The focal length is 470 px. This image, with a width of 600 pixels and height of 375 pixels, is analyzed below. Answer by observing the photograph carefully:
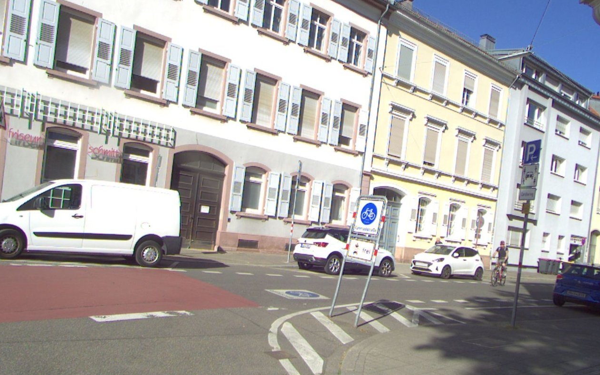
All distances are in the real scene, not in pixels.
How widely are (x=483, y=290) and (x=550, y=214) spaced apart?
69.4 feet

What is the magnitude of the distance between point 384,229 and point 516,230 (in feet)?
90.1

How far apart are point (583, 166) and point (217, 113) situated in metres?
31.3

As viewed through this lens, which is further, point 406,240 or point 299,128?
point 406,240

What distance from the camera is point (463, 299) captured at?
13.1m

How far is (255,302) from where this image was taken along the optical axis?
8560 mm

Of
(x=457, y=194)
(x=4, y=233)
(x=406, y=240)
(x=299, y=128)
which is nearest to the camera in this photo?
(x=4, y=233)

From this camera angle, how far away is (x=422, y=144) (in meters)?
25.5

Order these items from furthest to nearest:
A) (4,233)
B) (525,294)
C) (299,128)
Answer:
(299,128)
(525,294)
(4,233)

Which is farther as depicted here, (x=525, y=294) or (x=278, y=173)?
(x=278, y=173)

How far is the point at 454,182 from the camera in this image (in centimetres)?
2733

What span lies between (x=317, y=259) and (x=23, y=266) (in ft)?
28.1

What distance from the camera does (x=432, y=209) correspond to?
2615 centimetres

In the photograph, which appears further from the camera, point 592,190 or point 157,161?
point 592,190

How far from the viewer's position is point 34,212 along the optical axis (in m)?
10.2

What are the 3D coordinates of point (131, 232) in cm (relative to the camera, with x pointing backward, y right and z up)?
(-1130, -403, -104)

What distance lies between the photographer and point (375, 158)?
23482 mm

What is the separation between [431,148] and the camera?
85.4 ft

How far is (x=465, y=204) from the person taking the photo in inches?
1100

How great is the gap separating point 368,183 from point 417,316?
1396cm

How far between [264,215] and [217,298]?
1136 cm

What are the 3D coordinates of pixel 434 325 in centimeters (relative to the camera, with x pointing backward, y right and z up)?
(-888, 263, -258)

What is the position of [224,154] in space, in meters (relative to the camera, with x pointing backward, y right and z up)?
(-18.63, -2.96, 1.23)
